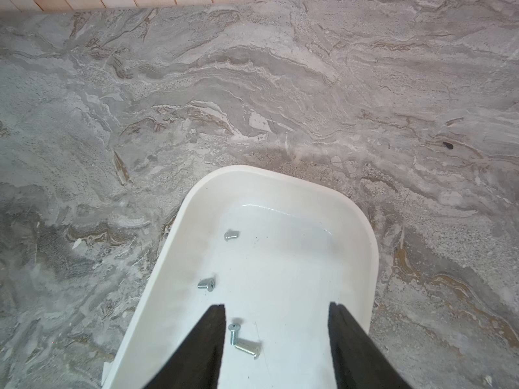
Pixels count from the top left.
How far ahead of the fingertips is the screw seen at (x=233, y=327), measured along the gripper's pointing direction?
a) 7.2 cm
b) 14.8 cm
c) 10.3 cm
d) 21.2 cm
a)
